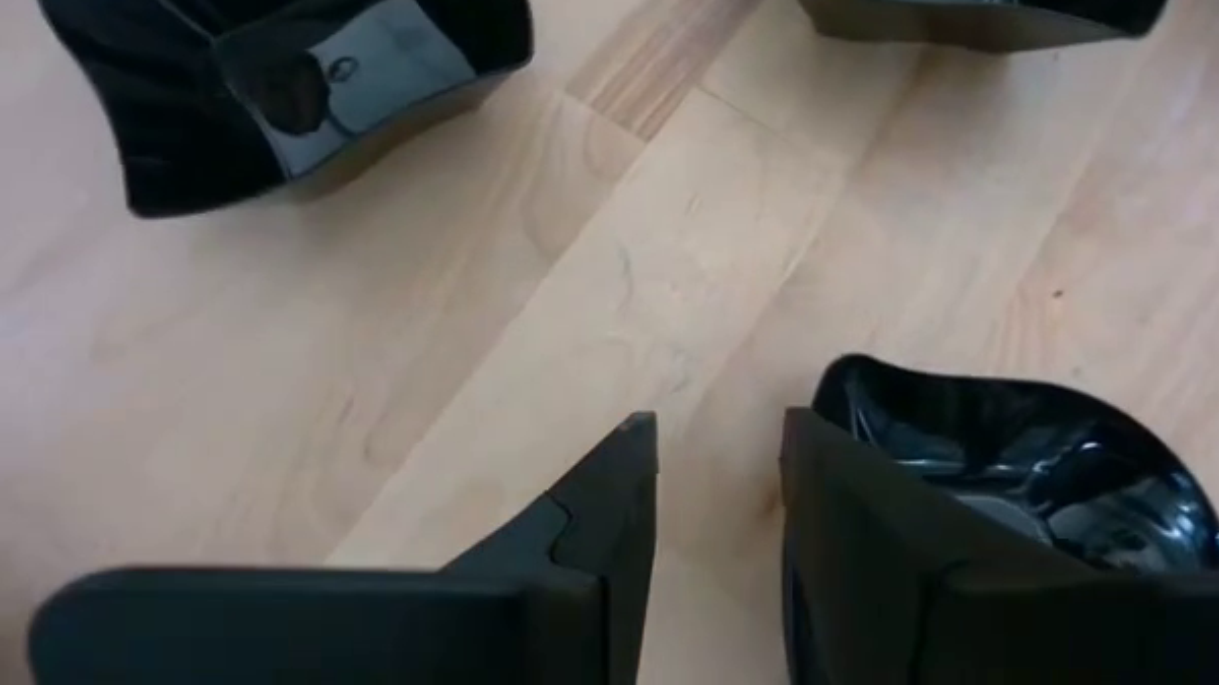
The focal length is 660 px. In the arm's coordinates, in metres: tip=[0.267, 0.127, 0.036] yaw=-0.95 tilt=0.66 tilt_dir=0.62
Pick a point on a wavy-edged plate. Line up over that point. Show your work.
Wavy-edged plate: pixel (1014, 462)
Spot straight below the gripper: (697, 460)
Gap right in the image ≈ 0.061 m
Gap up in the image ≈ -0.003 m
Image right, in the arm's axes = (cos(yaw), sin(yaw)) = (cos(-0.95), sin(-0.95)) = (0.582, -0.813)
Image up, in the arm's axes = (-sin(yaw), cos(yaw)) = (0.813, 0.582)
Move = gap right × image right + gap up × image up = 0.061 × (0.582, -0.813) + (-0.003) × (0.813, 0.582) = (0.033, -0.051) m
Goal = tip + move = (0.267, 0.127) + (0.033, -0.051) = (0.300, 0.076) m
Distance to move = √(0.033² + (-0.051)²) = 0.061 m
Lined up before the move (within 0.02 m)? 0.061 ≥ 0.02, so no
